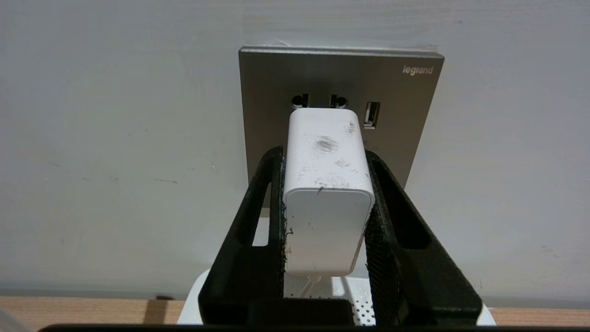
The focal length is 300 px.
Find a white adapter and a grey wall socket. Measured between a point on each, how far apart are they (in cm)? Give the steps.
White adapter: pixel (327, 198), depth ≈ 9.5 cm
Grey wall socket: pixel (415, 119), depth ≈ 13.6 cm
Difference in the image plane ≈ 5.5 cm
Depth difference = 13.6 - 9.5 = 4.1 cm
Total distance = √(difference in the image plane² + depth difference²) = √(5.5² + 4.1²) = 6.9 cm
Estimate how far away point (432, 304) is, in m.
0.066
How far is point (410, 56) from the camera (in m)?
0.121
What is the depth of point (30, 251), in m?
0.204
